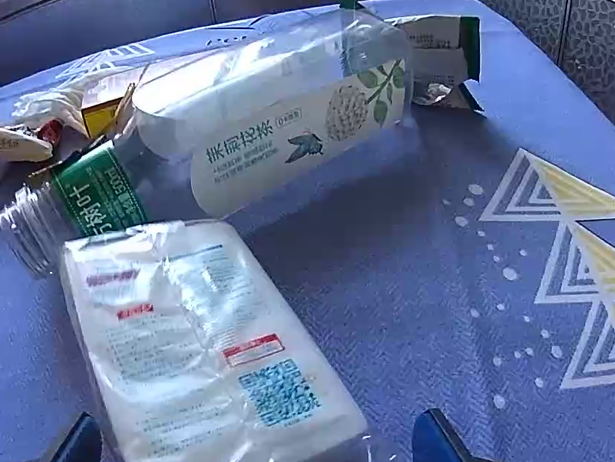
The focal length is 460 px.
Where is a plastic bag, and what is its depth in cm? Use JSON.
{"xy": [230, 417], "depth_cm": 10.9}
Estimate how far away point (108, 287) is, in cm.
13.5
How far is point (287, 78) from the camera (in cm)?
17.5
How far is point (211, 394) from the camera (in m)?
0.11
